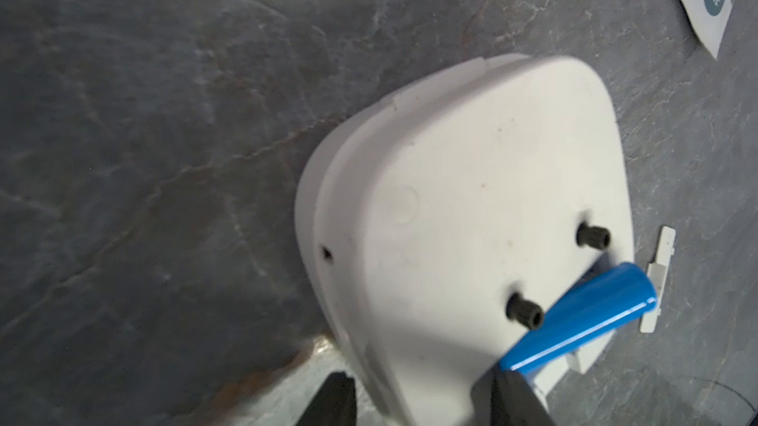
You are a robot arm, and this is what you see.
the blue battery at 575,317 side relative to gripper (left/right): Right.
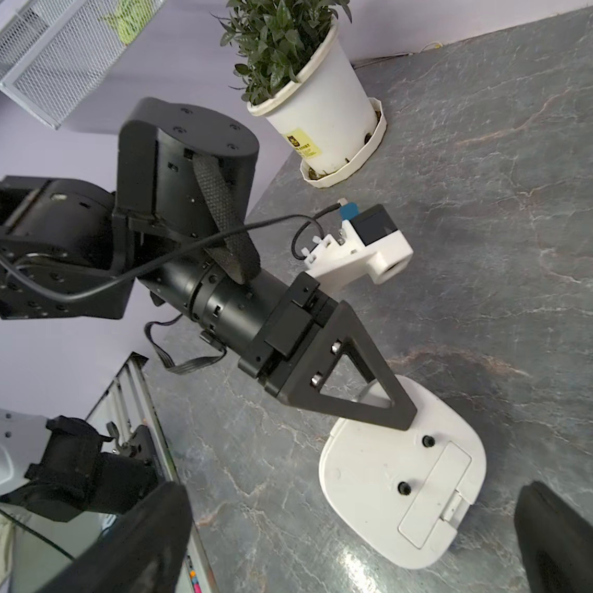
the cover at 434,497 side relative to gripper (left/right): Right.
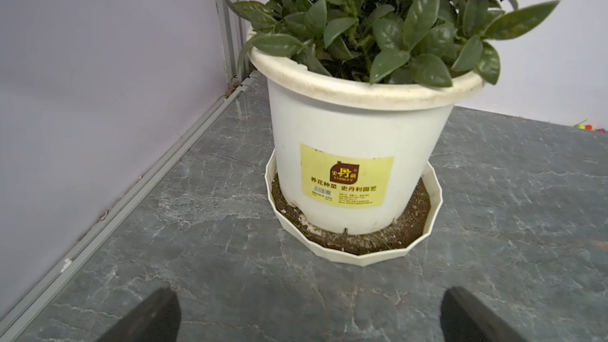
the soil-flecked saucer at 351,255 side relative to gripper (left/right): Right.
